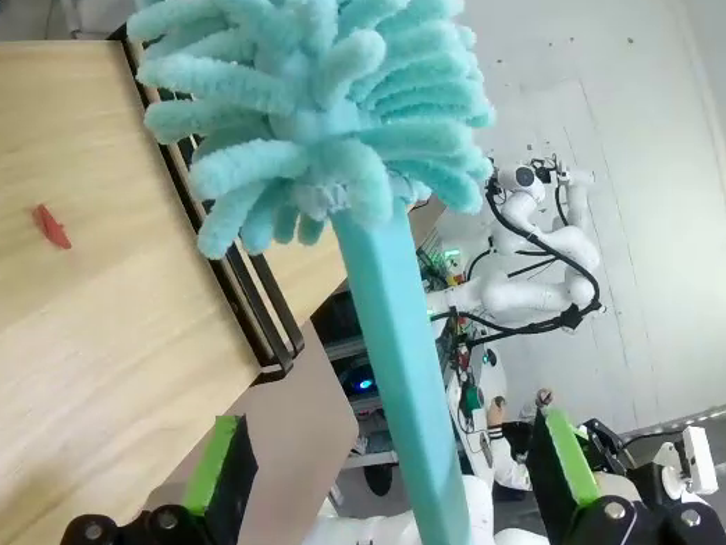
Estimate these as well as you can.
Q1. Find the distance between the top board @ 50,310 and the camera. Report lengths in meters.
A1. ~0.160 meters

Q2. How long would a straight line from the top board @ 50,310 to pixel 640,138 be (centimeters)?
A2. ~330.2 centimeters

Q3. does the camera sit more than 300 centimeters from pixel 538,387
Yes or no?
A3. Yes

